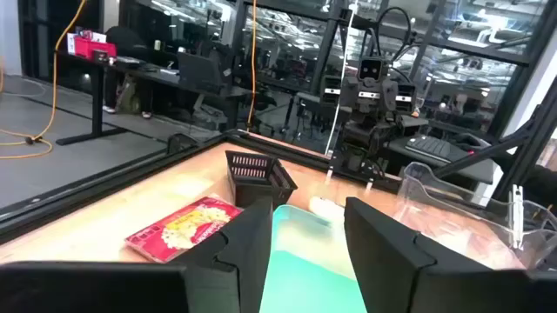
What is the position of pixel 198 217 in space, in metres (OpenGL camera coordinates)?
(-0.120, -0.085, -0.411)

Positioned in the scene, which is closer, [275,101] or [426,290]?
[426,290]

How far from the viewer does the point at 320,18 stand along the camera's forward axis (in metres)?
3.432

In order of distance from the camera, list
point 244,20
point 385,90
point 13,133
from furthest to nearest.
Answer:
point 244,20, point 13,133, point 385,90

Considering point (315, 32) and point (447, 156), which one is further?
point (315, 32)

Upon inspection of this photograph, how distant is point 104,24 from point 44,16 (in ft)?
3.001

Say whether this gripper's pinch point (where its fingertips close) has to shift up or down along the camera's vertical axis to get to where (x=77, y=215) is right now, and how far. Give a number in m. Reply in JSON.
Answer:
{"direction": "down", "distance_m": 0.054}

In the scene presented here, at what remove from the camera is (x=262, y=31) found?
3.536 m

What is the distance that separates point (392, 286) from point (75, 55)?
2912mm

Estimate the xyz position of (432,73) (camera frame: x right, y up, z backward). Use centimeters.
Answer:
(179.6, 102.4, -332.7)

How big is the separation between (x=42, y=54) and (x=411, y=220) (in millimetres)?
5095

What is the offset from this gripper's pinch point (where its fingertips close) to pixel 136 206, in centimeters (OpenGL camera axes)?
(-22.7, -5.1, -30.9)

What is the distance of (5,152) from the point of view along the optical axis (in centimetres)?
219.1

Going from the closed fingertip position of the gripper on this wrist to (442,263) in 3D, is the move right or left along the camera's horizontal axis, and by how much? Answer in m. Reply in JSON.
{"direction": "right", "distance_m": 0.024}

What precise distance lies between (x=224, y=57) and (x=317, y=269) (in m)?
2.759

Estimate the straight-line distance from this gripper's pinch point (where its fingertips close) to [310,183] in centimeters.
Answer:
56.2

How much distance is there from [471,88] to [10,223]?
3.967m

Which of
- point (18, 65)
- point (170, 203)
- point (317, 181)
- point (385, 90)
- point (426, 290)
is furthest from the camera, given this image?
point (18, 65)

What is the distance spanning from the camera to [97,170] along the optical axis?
7.494 ft

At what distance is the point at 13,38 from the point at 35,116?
1558 mm

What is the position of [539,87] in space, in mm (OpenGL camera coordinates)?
(2627, 735, -2839)

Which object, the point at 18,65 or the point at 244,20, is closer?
the point at 244,20

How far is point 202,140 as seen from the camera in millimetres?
734

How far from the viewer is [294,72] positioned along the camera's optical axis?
3643mm

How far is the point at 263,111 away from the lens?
150.93 inches

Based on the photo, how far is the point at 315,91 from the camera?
1.286 m

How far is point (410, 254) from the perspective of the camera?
0.063m
